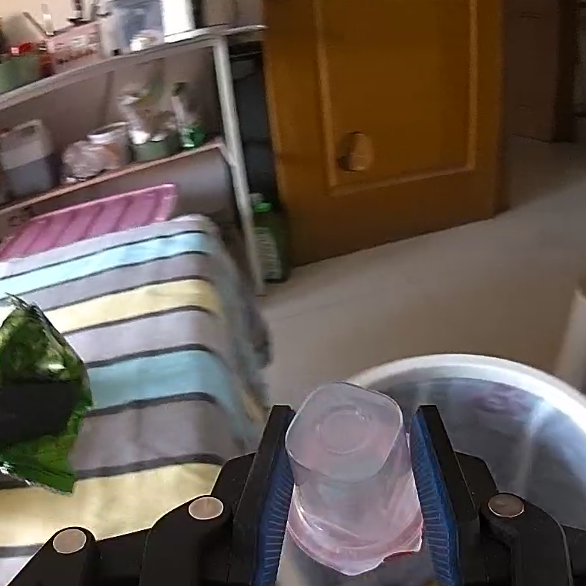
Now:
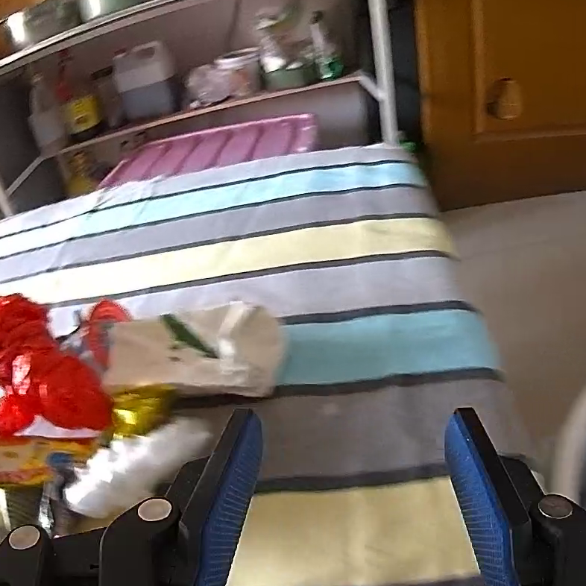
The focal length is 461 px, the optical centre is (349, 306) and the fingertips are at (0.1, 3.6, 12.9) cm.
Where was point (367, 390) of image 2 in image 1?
[111, 413]
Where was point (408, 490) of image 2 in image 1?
[126, 479]
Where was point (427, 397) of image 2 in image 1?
[149, 416]
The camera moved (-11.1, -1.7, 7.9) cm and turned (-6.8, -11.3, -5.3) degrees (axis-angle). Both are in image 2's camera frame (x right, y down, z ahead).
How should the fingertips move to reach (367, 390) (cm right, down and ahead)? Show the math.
Same point in image 1: (111, 413)
Lens distortion: too large to triangulate
Depth ≈ 22.1 cm
Right of the camera = (x - centre x) * depth / focal length = (367 - 349) * 22.1 / 461 = 0.9 cm
Down from the camera = (y - centre y) * depth / focal length = (390 - 306) * 22.1 / 461 = 4.0 cm
Offset = (right, down, depth) - fingertips = (0.9, 4.0, 22.1) - (0.1, 3.6, 12.9) = (0.8, 0.4, 9.2) cm
Between the fingers? no
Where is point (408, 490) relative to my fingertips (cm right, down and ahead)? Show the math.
Same point in image 1: (126, 479)
Lens distortion: too large to triangulate
Depth ≈ 17.8 cm
Right of the camera ≈ 2.5 cm
Down from the camera ≈ 7.6 cm
Offset = (right, down, depth) - fingertips = (2.5, 7.6, 17.8) - (0.1, 3.6, 12.9) = (2.4, 4.0, 4.9) cm
Between the fingers? no
